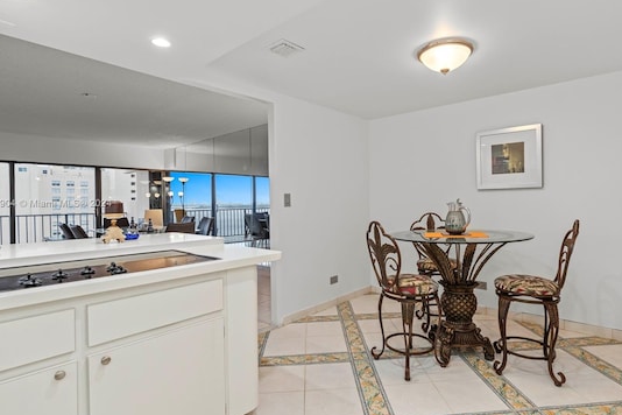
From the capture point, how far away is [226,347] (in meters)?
1.81

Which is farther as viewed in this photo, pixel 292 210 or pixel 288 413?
pixel 292 210

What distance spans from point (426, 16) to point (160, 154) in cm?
704

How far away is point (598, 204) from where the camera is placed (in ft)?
9.30

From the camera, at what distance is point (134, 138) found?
6.57m

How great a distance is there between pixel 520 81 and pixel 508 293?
6.11 feet

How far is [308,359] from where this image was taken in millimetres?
2678

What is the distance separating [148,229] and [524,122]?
3490 millimetres

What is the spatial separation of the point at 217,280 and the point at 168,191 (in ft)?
21.7

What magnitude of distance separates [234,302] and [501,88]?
296 centimetres

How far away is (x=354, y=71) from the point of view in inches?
111

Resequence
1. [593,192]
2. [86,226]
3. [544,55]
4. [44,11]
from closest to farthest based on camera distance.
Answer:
[44,11] → [544,55] → [593,192] → [86,226]

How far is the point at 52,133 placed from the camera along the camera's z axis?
6.12 metres

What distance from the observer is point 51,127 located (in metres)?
5.64

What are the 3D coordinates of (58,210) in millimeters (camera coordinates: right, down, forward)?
(-2789, 30, 4159)

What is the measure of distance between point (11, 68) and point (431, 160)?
13.2ft

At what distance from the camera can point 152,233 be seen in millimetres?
3039

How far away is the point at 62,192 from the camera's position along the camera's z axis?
3618 millimetres

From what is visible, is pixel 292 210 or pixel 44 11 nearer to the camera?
pixel 44 11

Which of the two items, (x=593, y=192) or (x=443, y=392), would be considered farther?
(x=593, y=192)

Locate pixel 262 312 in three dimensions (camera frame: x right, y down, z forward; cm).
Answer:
(-50, 113, 385)

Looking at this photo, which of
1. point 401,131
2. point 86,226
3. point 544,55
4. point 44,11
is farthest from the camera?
point 86,226

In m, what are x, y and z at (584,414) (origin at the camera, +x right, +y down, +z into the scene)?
(1.49, 1.13, 1.85)
